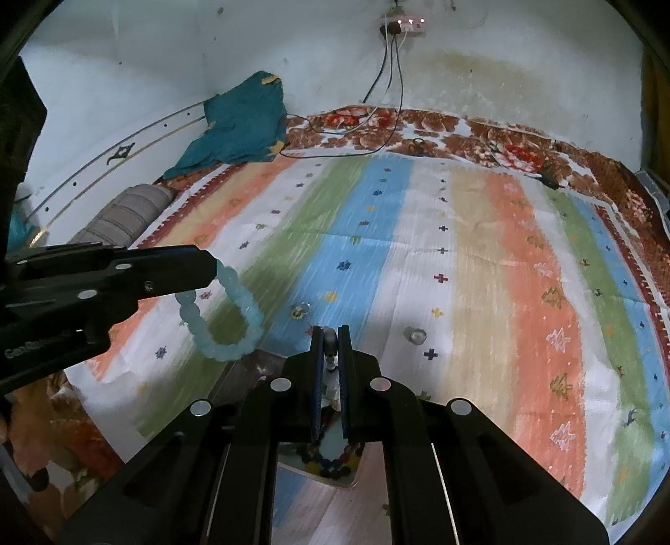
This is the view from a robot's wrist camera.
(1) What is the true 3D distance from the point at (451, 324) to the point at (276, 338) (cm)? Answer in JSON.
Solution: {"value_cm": 21.6}
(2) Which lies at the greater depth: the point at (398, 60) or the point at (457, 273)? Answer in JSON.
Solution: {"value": "point at (398, 60)"}
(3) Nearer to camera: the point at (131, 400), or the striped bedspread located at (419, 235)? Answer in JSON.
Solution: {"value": "point at (131, 400)"}
